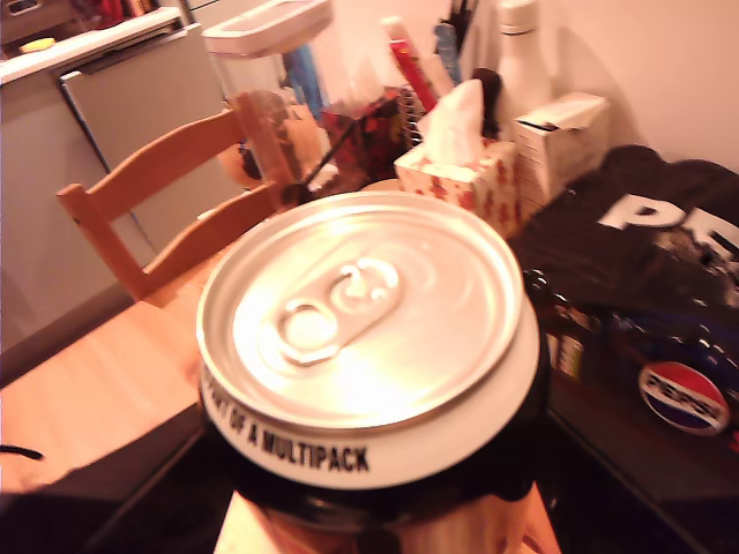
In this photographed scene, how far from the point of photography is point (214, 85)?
1.839 meters

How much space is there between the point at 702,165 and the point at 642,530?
541mm

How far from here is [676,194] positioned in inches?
19.25

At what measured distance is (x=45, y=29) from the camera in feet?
5.601

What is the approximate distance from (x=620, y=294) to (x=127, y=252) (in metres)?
0.641

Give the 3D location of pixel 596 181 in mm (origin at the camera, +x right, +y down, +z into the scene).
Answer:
(222, -99, 531)

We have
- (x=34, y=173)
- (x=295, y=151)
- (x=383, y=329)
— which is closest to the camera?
(x=383, y=329)

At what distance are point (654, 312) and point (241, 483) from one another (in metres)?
0.378

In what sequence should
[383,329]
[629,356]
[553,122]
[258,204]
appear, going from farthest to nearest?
[258,204], [553,122], [629,356], [383,329]

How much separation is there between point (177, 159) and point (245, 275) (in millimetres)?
770

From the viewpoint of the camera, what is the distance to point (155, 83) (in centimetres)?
170.9

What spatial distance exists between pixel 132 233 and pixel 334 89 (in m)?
1.274

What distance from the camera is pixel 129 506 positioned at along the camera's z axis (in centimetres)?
7.7

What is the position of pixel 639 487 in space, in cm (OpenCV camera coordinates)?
(4.0, 3.2, 8.1)

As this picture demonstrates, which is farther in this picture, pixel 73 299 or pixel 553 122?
pixel 73 299

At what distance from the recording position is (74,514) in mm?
66

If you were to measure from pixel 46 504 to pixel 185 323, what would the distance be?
2.175ft

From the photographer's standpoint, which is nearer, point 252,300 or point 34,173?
point 252,300

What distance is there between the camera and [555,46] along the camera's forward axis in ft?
2.012

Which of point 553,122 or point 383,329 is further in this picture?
point 553,122

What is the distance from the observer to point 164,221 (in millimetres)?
1904

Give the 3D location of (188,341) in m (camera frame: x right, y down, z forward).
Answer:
(-0.237, 0.077, 0.659)

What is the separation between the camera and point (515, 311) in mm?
78
